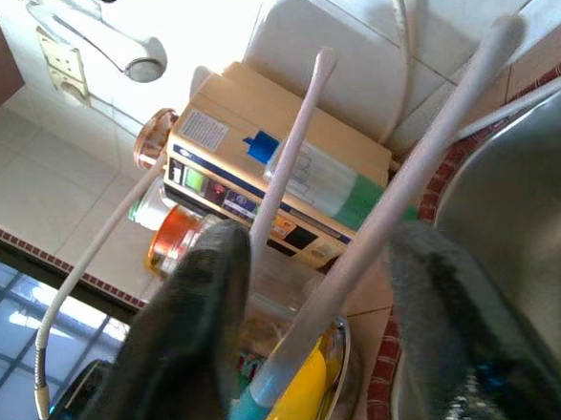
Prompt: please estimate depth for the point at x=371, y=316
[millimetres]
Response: 376mm.

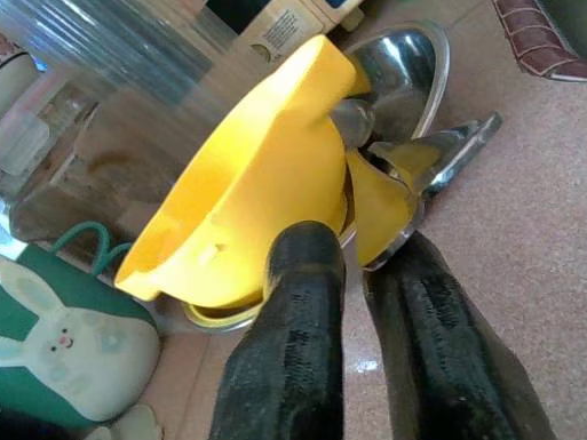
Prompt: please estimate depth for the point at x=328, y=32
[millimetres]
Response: 348mm.

